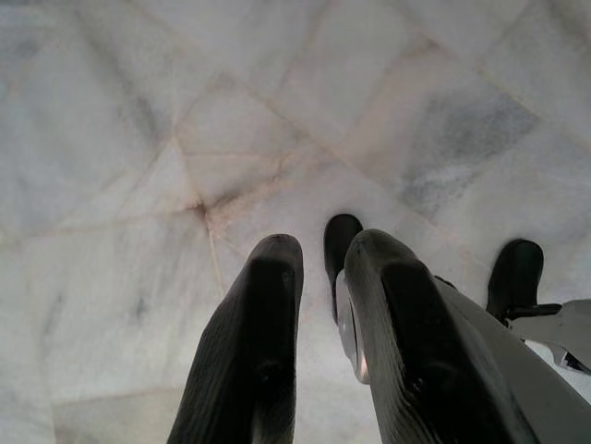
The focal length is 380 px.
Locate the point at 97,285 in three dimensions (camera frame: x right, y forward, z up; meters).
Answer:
(-0.380, 0.705, -0.123)

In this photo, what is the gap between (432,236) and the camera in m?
0.652

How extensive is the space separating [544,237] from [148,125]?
2.398ft

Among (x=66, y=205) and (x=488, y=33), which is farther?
(x=66, y=205)

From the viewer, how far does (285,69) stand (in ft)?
2.178

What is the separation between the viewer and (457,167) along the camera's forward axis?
647 mm

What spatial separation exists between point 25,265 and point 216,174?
41.7cm

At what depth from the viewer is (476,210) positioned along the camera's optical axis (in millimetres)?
646

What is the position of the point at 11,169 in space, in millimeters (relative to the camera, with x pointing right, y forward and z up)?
(-550, 713, 97)

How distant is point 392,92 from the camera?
2.138ft

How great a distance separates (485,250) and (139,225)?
2.043 ft

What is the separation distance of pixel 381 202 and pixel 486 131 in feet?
0.707

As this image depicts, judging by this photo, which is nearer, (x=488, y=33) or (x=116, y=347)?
(x=488, y=33)

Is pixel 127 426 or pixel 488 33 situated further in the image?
pixel 127 426

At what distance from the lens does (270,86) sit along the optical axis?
667 millimetres

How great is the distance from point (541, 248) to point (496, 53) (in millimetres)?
344

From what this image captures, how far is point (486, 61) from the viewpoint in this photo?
63.9 centimetres

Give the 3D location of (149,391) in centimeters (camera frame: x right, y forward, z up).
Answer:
(-28.1, 70.2, -32.3)

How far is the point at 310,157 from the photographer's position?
66.4 centimetres

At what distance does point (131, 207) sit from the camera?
69.5 cm

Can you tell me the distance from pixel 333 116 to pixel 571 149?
0.408m
